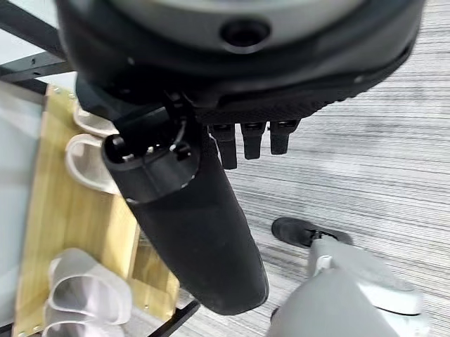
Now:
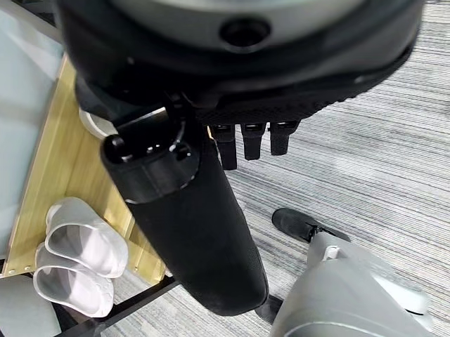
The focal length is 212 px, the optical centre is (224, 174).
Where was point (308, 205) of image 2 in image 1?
[304, 210]
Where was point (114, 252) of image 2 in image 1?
[117, 297]
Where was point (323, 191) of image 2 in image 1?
[315, 194]
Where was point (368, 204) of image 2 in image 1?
[360, 199]
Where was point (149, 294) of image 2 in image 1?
[163, 332]
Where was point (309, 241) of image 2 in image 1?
[309, 246]
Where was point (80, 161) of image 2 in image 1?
[73, 211]
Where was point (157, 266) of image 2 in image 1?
[167, 300]
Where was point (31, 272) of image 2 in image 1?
[41, 331]
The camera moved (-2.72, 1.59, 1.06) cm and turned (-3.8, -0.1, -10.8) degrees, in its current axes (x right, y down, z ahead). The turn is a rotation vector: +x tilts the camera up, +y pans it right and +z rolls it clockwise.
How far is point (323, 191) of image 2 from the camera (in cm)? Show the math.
Match in image 1: (315, 194)
Lens distortion: small
Without the rotation = (315, 194) rotated by (3.8, 0.1, 10.8) degrees = (311, 197)
Disparity in x = 311 - 323 = -12 px
Pixels from centre = 311 - 224 = 87 px
Depth = (focal length * move right - pixels from centre * move ahead) / disparity = (212 * (-2.72) - 87 * 1.06) / (-12) = (-576.64 - 92.22) / (-12) = -668.86 / (-12) = 55.7 cm
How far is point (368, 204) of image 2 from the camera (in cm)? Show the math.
Match in image 1: (360, 199)
Lens distortion: small
Without the rotation = (360, 199) rotated by (3.8, 0.1, 10.8) degrees = (354, 210)
Disparity in x = 354 - 368 = -14 px
Pixels from centre = 354 - 224 = 130 px
Depth = (focal length * move right - pixels from centre * move ahead) / disparity = (212 * (-2.72) - 130 * 1.06) / (-14) = (-576.64 - 137.8) / (-14) = -714.44 / (-14) = 51.0 cm
